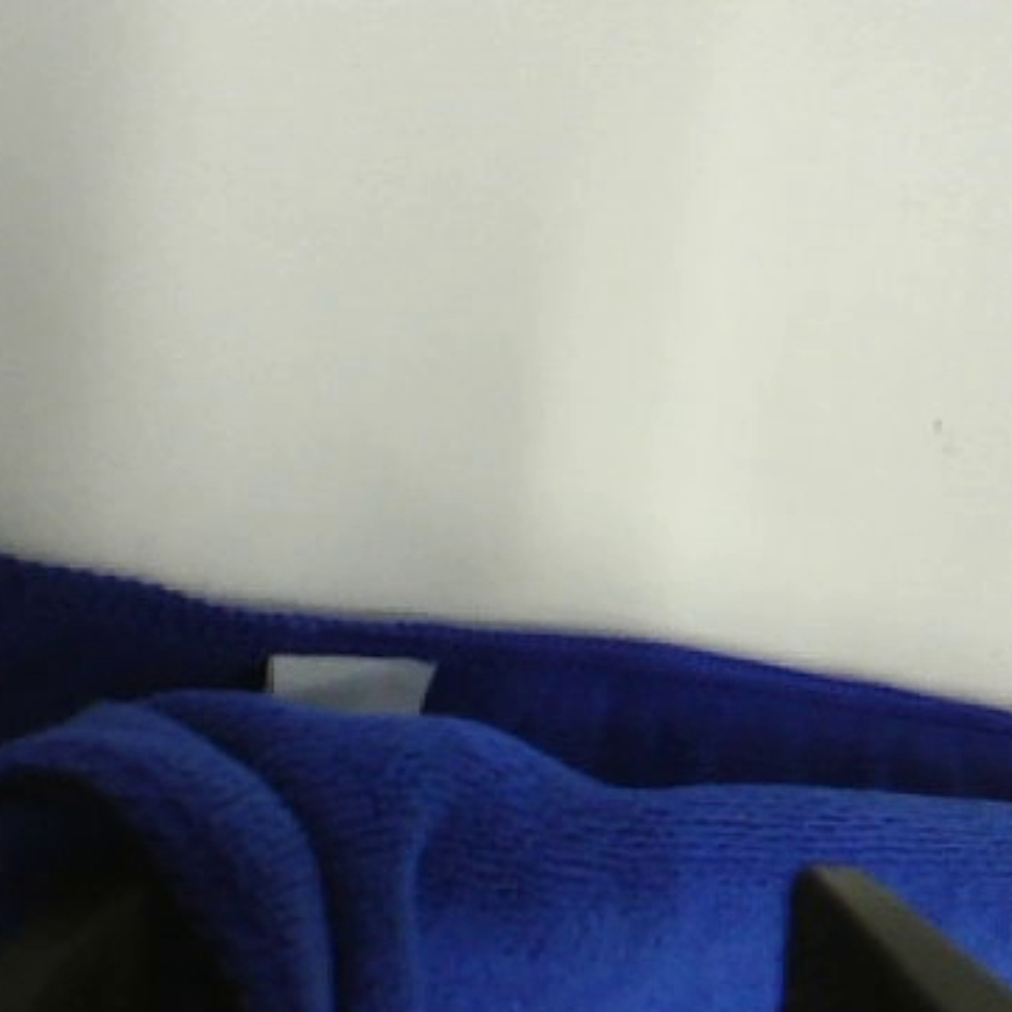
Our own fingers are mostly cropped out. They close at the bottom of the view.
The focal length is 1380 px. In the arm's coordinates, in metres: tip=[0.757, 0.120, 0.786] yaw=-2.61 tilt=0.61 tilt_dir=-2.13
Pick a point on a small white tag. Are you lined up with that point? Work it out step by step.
Small white tag: at (348, 677)
Where the gripper would land if it went straight down: (379, 923)
Offset right in the image: about 0.018 m (measured in the arm's xy plane; from this camera angle, the point appears left of the landing spot)
Offset up in the image: about 0.017 m
Image right, in the arm's axes = (cos(yaw), sin(yaw)) = (cos(-2.61), sin(-2.61)) = (-0.862, -0.507)
Image up, in the arm's axes = (-sin(yaw), cos(yaw)) = (0.507, -0.862)
Move = offset right * image right + offset up * image up = 0.018 * (-0.862, -0.507) + 0.017 * (0.507, -0.862) = (-0.007, -0.024) m
Target = tip + move = (0.757, 0.120) + (-0.007, -0.024) = (0.750, 0.096) m
Length of the move = sqrt((-0.007)^2 + (-0.024)^2) = 0.025 m
Lined up (within 0.02 m)? 0.025 >= 0.02, so no
